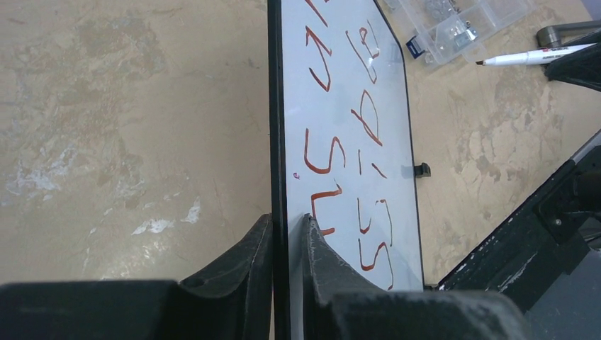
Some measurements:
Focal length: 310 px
Query: Say right or left: where are the gripper jaws relative to the marker at column 539, row 57 in the photo?
Result: left
Query: Toward the whiteboard at column 347, row 129 in the image: is the marker at column 539, row 57 moved up or down?
Result: down
Query: Which way along the image's horizontal axis does the marker at column 539, row 57 need to go to meet the whiteboard at column 347, row 129? Reply with left or right.
Result: left
